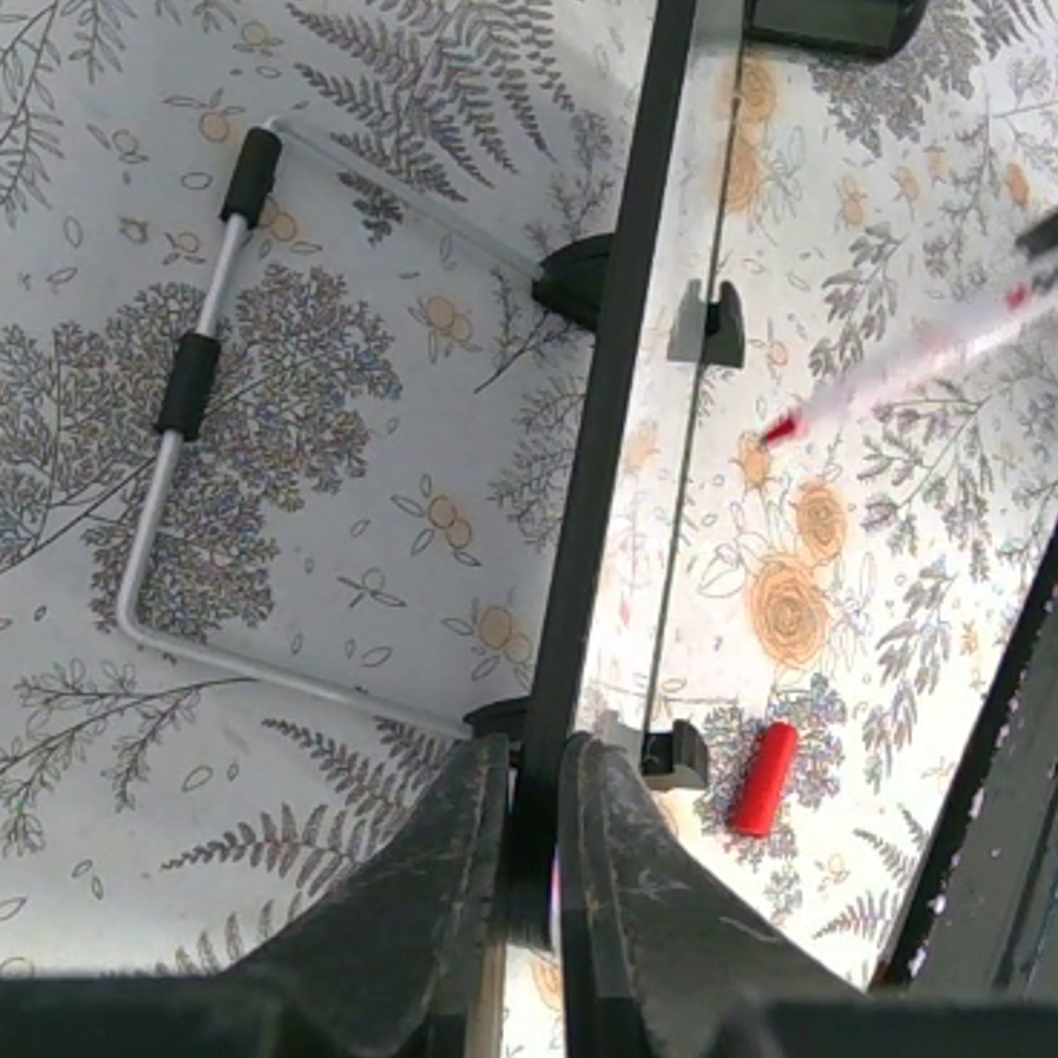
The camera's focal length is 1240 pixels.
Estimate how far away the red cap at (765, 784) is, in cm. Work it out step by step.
Real size ≈ 4.1 cm
Endpoints: (746, 836), (787, 725)
Size in pixels = √((787 − 746)² + (836 − 725)²) = 118 px
Distance = focal length × real size ÷ size in pixels = 1240 × 4.1 ÷ 118 = 43.1 cm
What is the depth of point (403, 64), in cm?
37.2
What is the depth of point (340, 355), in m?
0.343
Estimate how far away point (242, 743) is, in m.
0.308
